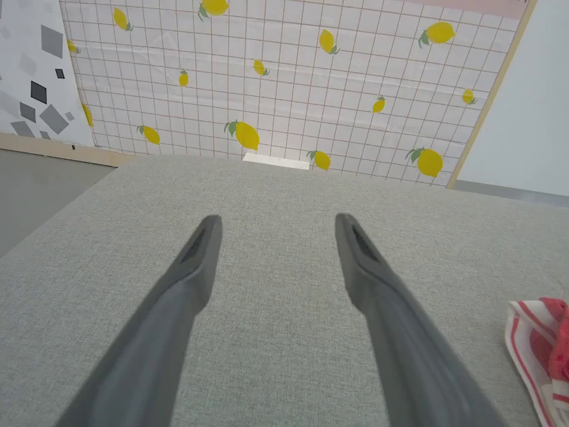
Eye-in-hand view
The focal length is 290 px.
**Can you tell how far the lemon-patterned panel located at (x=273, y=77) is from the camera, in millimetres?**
829

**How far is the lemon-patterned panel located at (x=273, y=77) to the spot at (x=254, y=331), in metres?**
0.78

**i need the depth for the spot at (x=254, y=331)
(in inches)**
9

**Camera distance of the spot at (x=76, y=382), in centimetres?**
18

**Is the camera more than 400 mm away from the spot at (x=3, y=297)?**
no

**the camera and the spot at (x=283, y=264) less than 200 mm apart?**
no

